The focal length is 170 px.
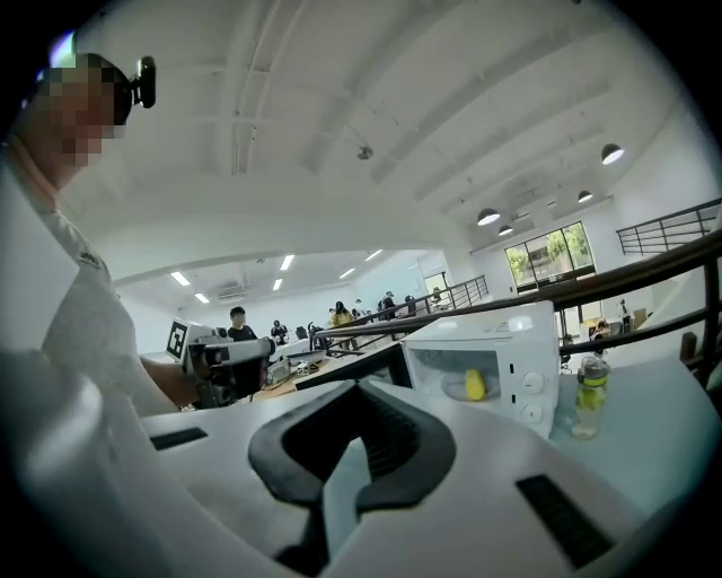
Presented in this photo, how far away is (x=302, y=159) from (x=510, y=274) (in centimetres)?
704.1

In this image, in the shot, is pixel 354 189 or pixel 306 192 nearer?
pixel 306 192

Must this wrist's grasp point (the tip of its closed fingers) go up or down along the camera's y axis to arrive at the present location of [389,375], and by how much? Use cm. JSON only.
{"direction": "down", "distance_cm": 21.0}

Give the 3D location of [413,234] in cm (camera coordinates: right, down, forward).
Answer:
(118.3, -132.5, 361.5)

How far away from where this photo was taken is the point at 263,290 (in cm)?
537.4

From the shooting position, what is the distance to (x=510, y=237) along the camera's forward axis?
4.750 m

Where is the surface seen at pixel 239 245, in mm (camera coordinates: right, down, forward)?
(-1447, -576, 1762)

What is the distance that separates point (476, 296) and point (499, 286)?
1267 mm

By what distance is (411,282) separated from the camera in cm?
515.8

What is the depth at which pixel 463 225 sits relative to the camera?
5147mm

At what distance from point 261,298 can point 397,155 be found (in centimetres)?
555.4

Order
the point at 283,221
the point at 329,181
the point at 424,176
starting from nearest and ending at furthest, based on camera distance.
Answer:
the point at 283,221
the point at 329,181
the point at 424,176

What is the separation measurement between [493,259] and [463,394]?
6.917 m

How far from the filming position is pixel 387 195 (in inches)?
131.73

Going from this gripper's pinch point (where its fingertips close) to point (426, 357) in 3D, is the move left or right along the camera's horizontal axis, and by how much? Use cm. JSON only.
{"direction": "right", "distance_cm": 25.3}

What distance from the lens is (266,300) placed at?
539.3 cm

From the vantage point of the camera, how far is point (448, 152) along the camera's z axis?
258.3 cm

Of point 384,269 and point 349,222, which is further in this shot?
point 384,269

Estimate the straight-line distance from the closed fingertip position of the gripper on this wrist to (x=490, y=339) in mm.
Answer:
332

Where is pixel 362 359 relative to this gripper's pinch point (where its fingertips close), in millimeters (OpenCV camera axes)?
(13, 141, 377)

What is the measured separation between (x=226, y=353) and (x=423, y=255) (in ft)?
17.878

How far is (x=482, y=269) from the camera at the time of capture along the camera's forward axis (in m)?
5.568

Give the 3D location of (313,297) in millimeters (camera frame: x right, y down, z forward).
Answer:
(-1755, 147, 6189)

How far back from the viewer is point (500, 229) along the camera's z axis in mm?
4332

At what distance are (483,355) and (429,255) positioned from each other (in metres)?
4.877

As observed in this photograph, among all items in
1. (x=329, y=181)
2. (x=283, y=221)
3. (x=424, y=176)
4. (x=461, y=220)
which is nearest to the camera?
(x=283, y=221)

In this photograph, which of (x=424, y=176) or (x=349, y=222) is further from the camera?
(x=424, y=176)
